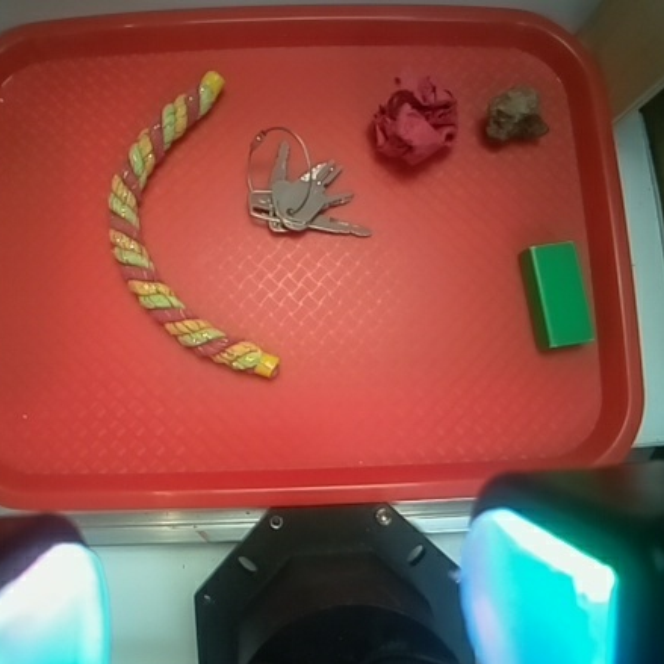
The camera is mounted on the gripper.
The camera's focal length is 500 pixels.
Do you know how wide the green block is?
0.034 meters
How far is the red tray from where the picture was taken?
0.291 meters
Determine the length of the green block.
0.061 meters
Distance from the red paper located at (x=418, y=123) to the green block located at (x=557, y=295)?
0.128 meters
